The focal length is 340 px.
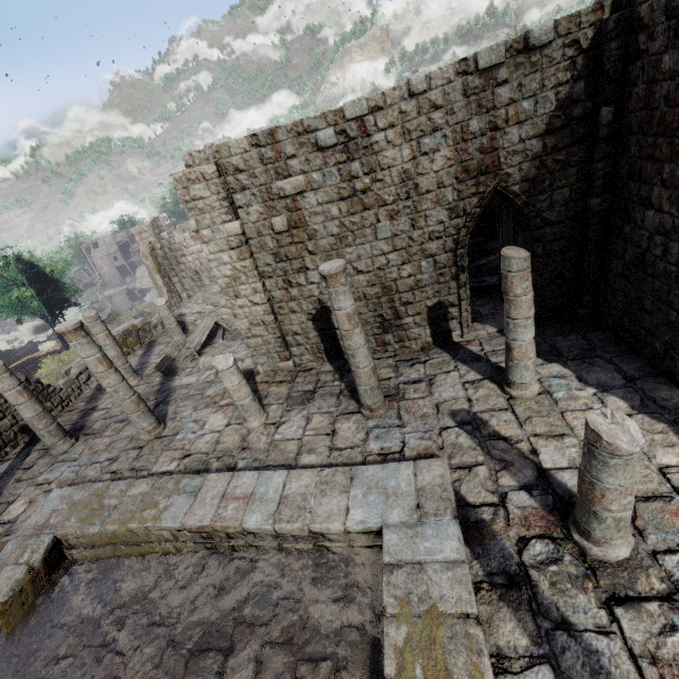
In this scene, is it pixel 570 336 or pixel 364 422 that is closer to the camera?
pixel 364 422

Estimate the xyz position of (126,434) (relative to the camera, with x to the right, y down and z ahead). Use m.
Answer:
(-6.82, 3.04, 10.88)

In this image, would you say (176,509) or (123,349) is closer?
(176,509)

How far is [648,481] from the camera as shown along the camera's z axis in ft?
17.9

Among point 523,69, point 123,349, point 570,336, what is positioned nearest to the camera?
point 523,69

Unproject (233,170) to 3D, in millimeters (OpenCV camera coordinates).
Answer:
(-2750, -4408, 8844)

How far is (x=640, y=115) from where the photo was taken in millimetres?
6559

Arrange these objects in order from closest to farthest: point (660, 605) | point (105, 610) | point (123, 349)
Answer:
point (660, 605), point (105, 610), point (123, 349)

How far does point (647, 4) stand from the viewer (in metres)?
5.96

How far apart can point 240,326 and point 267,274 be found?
1995 mm

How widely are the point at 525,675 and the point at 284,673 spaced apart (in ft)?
10.5

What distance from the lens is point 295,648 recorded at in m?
5.05

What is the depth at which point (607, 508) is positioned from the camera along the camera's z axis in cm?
431

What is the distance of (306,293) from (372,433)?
469cm

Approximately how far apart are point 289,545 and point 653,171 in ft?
32.5

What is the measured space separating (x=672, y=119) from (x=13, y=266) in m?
36.2

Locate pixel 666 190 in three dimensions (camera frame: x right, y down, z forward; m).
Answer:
(5.93, -2.70, 6.15)

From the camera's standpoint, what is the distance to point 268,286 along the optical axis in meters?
10.5

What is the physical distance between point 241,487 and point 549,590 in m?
5.58

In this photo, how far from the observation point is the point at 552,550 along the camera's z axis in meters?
5.00

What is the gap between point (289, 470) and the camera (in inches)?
288

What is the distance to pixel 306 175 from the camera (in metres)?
8.77

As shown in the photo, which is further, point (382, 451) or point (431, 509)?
point (382, 451)
